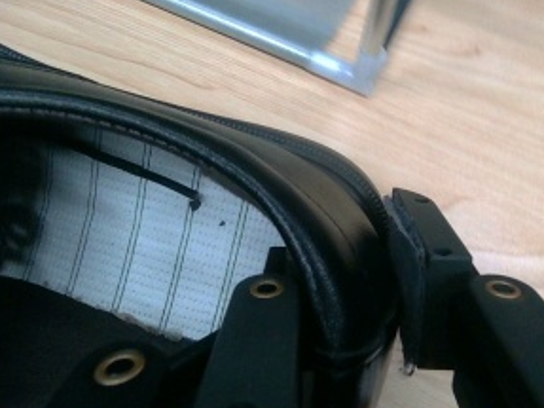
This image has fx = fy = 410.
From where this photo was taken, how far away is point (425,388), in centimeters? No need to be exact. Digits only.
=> 15
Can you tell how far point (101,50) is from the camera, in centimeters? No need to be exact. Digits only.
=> 22
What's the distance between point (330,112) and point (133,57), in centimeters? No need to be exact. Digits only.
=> 10
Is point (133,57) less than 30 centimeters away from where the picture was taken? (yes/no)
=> yes
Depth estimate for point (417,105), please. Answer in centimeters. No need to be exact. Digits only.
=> 21
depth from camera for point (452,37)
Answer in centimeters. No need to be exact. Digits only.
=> 23
